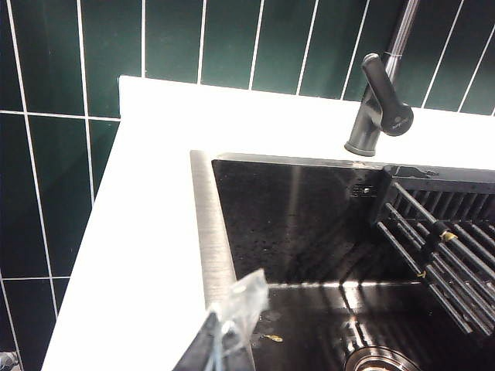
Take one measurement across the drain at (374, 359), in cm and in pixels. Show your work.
Real size ≈ 8.3 cm
Edge pixels: (347, 359), (407, 359)
Size in pixels = 407 - 347 = 60 px
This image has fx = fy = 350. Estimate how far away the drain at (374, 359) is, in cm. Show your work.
Depth = focal length * real size / size in pixels = 350 * 8.3 / 60 = 48.4 cm
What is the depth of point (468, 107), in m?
0.630
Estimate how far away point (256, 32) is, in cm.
49.5
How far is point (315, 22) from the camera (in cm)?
50.4
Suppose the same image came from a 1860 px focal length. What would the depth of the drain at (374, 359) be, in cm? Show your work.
Depth = focal length * real size / size in pixels = 1860 * 8.3 / 60 = 257.3 cm
